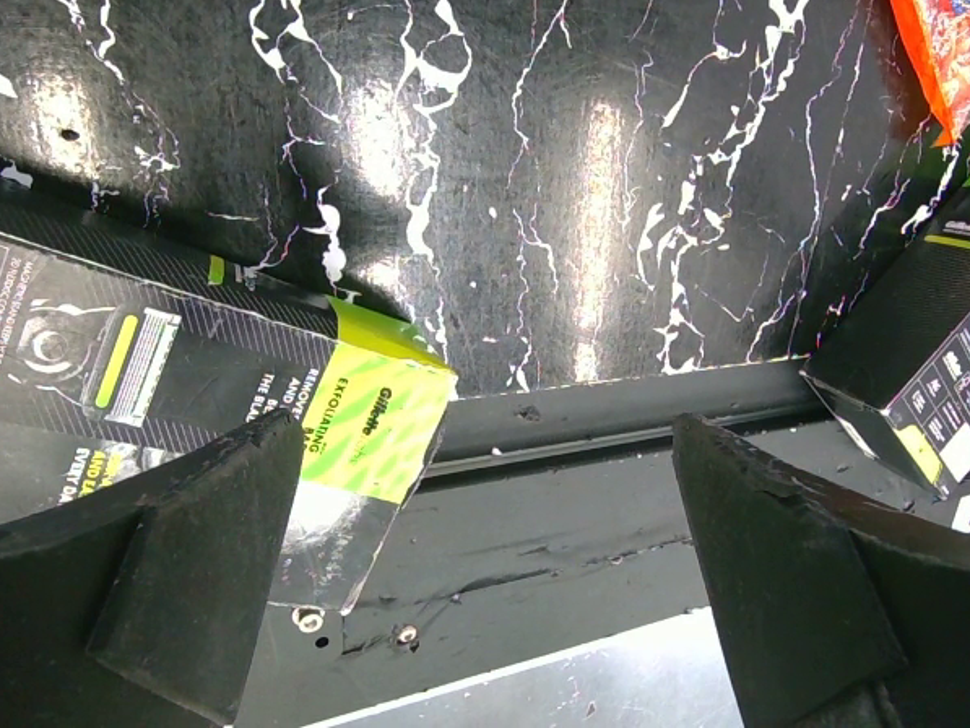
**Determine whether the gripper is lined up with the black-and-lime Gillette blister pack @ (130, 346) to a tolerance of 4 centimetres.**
nope

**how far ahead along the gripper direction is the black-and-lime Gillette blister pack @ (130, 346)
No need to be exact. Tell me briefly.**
Something like 3 centimetres.

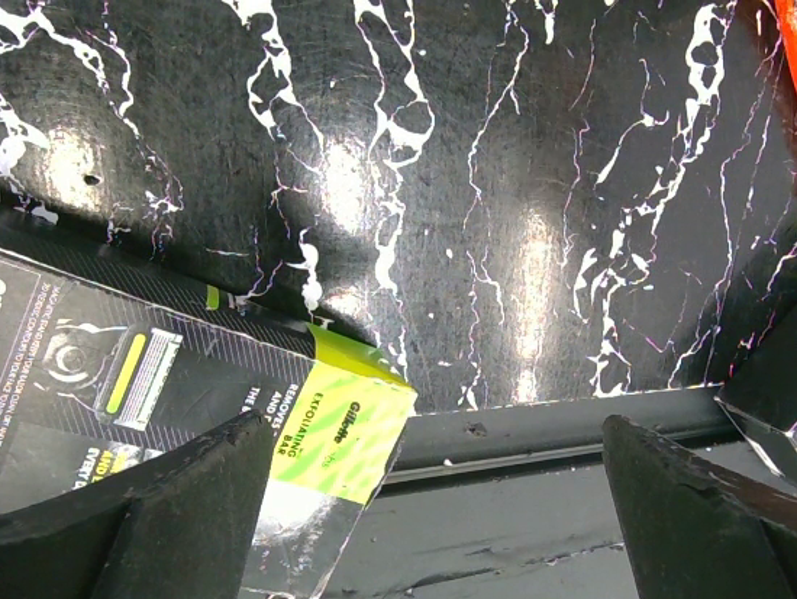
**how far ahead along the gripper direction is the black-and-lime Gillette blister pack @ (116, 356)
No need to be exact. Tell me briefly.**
Something like 3 centimetres.

